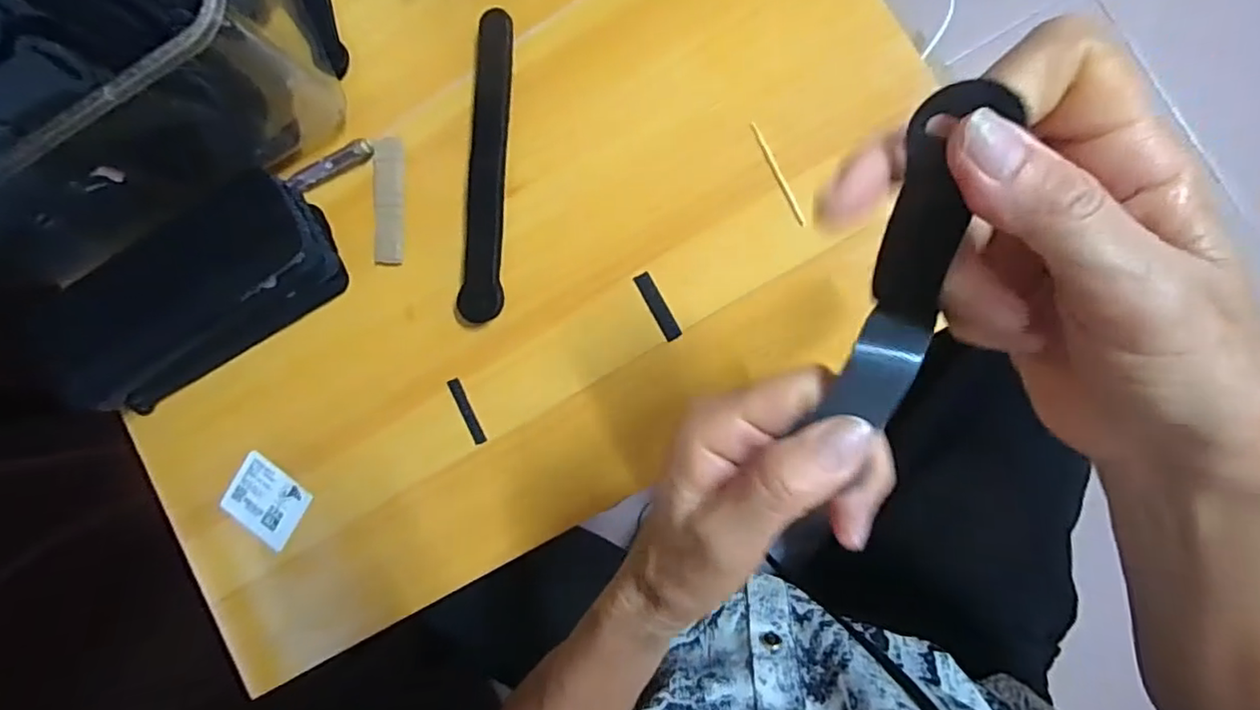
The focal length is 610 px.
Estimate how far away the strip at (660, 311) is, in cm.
39.0
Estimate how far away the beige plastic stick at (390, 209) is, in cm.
41.6
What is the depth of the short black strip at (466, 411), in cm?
41.4
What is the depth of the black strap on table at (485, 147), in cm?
40.7
